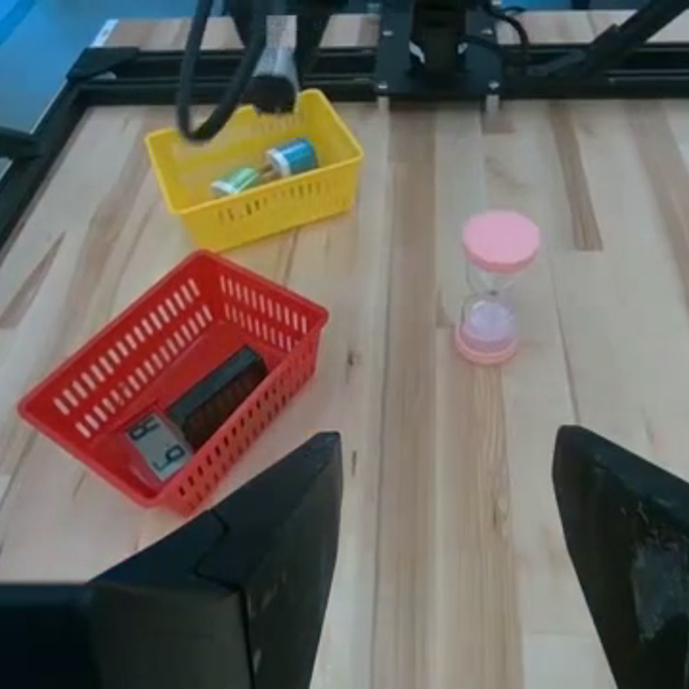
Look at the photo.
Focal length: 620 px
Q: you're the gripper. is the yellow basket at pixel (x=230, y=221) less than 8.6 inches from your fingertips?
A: no
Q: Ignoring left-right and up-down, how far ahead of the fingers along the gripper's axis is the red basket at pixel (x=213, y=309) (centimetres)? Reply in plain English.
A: The red basket at pixel (x=213, y=309) lies ahead of the gripper tips, along the gripper axis, by 32.6 centimetres.
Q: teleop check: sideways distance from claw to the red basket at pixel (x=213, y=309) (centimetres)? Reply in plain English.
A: The TCP must translate sideways to align with the red basket at pixel (x=213, y=309), by 14.2 centimetres to the left.
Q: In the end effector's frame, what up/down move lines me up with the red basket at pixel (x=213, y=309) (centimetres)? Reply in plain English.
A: The up/down move of the end effector in its own frame that lines it up with the red basket at pixel (x=213, y=309) is 6.7 centimetres down.
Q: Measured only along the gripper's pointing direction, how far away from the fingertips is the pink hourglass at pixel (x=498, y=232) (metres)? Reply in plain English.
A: For the fingertips to be even with the pink hourglass at pixel (x=498, y=232), the arm must advance 0.262 metres.
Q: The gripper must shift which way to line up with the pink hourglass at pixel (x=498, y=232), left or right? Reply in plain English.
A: From the hand's current position, the pink hourglass at pixel (x=498, y=232) is to the right.
